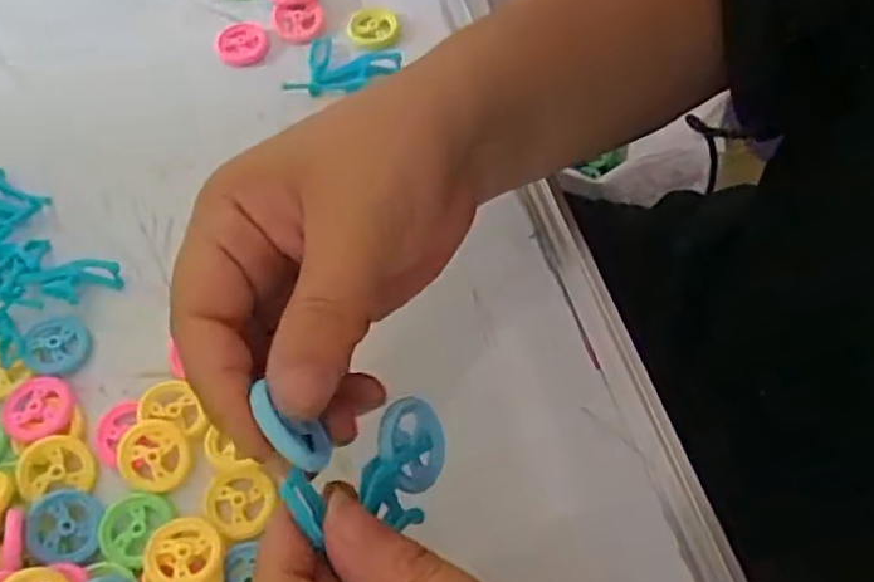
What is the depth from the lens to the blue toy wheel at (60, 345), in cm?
33.5
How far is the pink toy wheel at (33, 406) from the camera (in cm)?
31.8
